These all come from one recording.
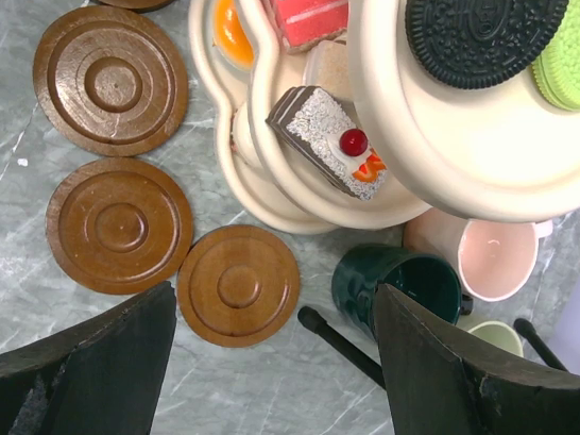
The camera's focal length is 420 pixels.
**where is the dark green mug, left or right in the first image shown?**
Right.

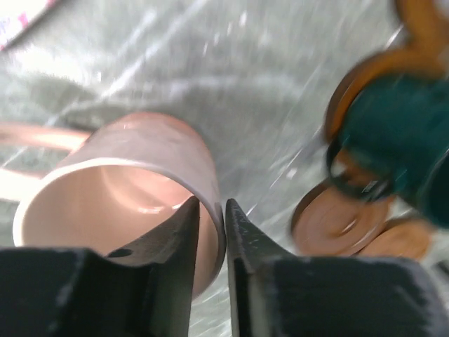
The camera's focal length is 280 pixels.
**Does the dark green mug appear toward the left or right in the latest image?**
Right.

